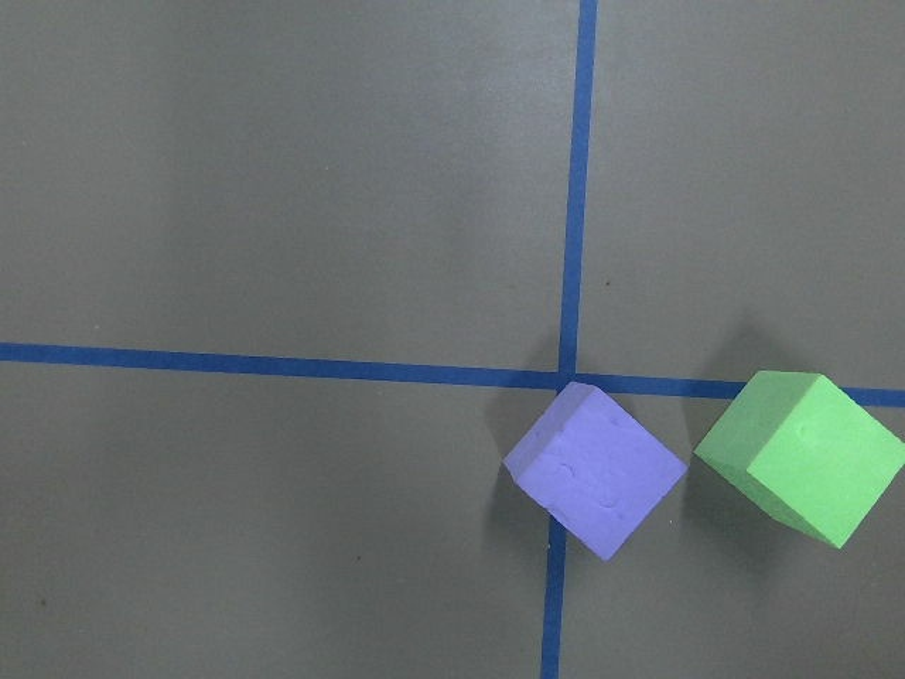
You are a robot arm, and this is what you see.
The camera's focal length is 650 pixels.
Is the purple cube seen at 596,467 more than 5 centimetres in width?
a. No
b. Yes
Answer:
b
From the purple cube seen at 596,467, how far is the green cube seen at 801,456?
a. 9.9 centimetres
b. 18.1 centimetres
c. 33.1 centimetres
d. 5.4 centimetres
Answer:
a
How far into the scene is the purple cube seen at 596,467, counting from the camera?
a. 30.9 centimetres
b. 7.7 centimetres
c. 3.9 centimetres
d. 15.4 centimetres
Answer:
a
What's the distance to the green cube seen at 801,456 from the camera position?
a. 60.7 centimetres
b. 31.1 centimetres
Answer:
b
